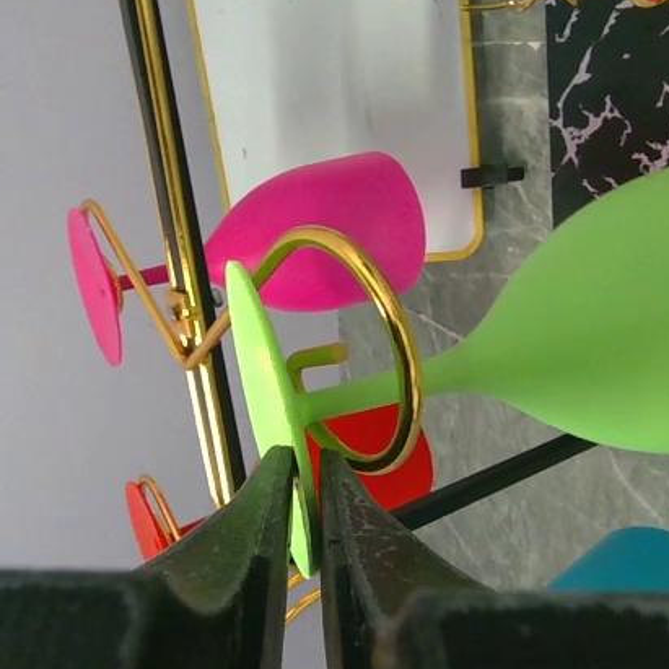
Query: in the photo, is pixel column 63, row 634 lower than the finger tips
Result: Yes.
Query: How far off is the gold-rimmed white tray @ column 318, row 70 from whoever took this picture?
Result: The camera is 0.454 m from the gold-rimmed white tray.
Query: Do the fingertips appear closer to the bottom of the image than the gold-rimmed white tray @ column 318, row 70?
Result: Yes.
